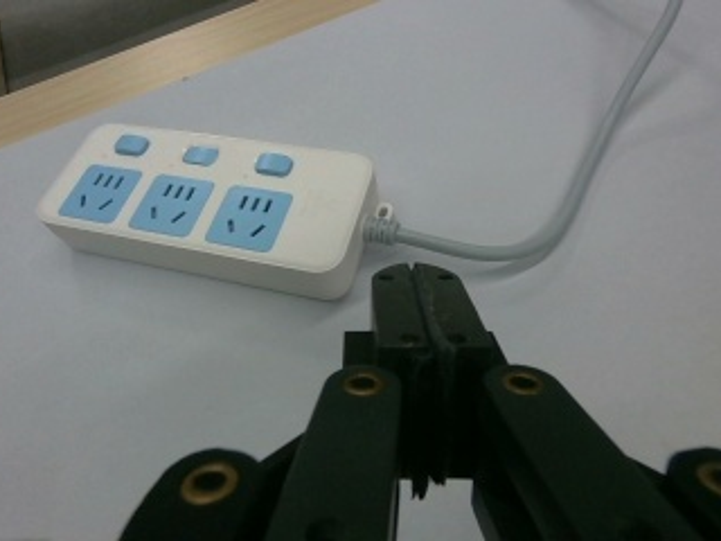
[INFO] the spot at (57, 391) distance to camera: 228 millimeters
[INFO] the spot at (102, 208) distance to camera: 244 millimeters
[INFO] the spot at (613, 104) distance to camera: 276 millimeters
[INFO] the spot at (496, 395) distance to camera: 69 millimeters
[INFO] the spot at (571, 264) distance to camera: 234 millimeters
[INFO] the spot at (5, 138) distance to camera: 363 millimeters
